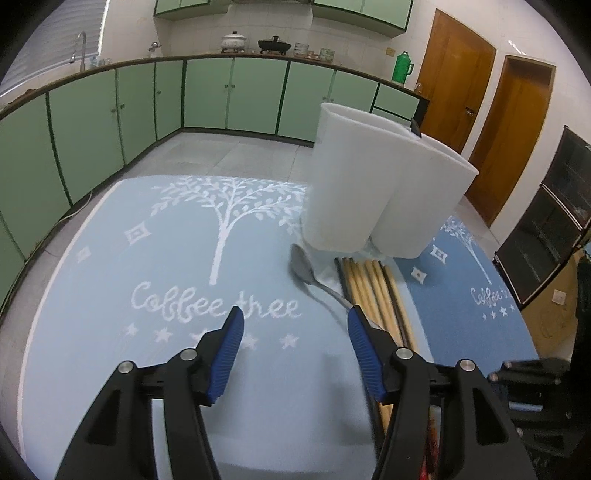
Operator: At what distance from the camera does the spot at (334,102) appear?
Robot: That's 60.5 inches.
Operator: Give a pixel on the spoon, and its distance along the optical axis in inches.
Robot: (301,267), 7.5 inches
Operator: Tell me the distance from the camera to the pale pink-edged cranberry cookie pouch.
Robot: This image doesn't seem to have a pale pink-edged cranberry cookie pouch in it.
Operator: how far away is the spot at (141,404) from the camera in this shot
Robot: It's roughly 2.0 inches from the lens.
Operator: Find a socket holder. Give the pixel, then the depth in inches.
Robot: This photo doesn't show any socket holder.
